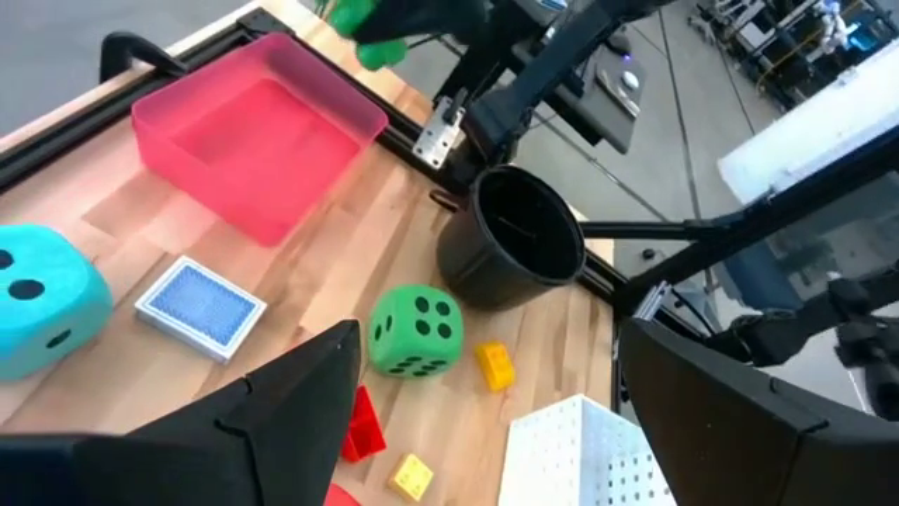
If this photo were rotated 180 degrees, would the blue card seen at (201,305) end up right of centre?
Answer: yes
After rotating the image 360 degrees, does the blue card seen at (201,305) appear to the left of the teal die seen at (44,304)?
Answer: no
